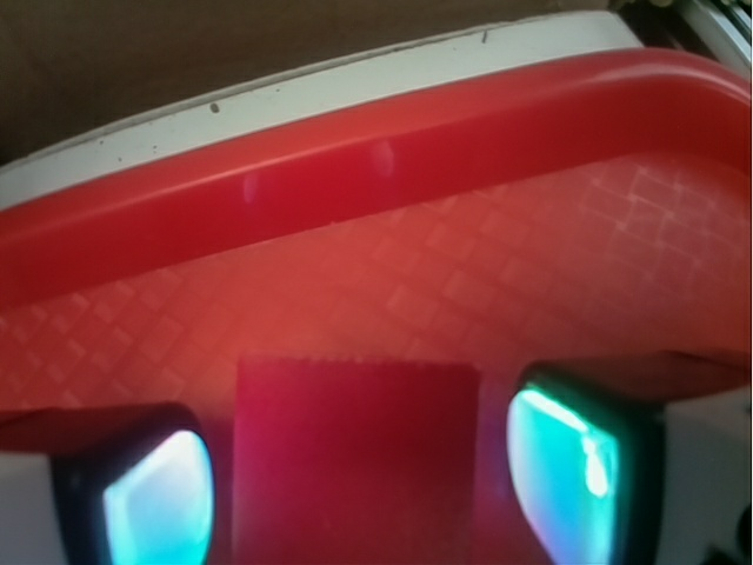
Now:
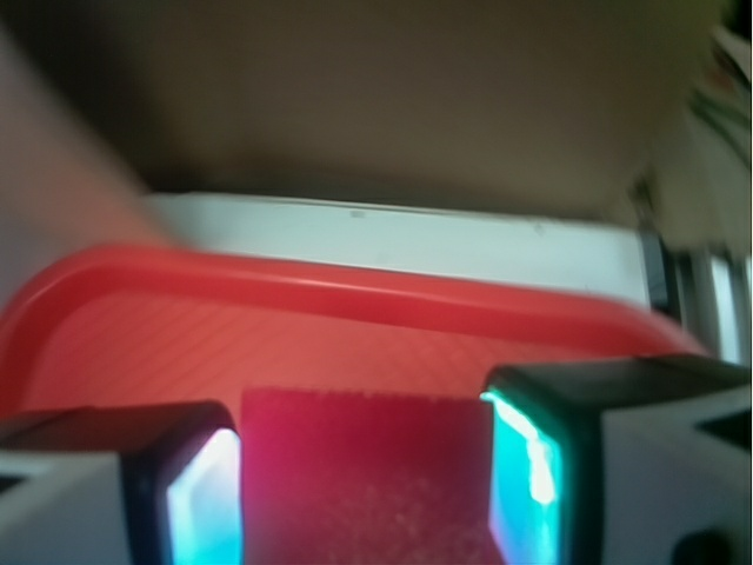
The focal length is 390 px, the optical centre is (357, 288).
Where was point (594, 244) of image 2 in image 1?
[566, 33]
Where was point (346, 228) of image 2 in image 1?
[208, 130]
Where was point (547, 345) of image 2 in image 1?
[568, 172]
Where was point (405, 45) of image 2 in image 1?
out of view
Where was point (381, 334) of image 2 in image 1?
[302, 250]
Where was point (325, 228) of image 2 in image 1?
[177, 142]
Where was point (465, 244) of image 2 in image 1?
[388, 88]
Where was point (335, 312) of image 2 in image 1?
[215, 242]
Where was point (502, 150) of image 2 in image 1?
out of view
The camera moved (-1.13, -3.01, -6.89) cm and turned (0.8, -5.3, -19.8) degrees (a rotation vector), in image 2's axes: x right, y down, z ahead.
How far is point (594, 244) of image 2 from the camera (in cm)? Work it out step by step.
Same point in image 1: (566, 33)
Lens distortion: too large to triangulate
Depth by eye ≈ 17.8 cm
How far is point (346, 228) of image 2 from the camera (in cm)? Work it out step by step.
Same point in image 1: (208, 130)
Lens distortion: small
Without the rotation = (208, 130) rotated by (-0.8, 5.3, 19.8) degrees = (307, 106)
Disparity in y = 106 - 228 = -122 px
Pixels from centre = 106 - 288 = -182 px
Depth = (focal length × move down - pixels from centre × move ahead) / disparity = (390 × (-3.01) - (-182) × (-6.89)) / (-122) = (-1173.9 - 1253.98) / (-122) = -2427.88 / (-122) = 19.9 cm
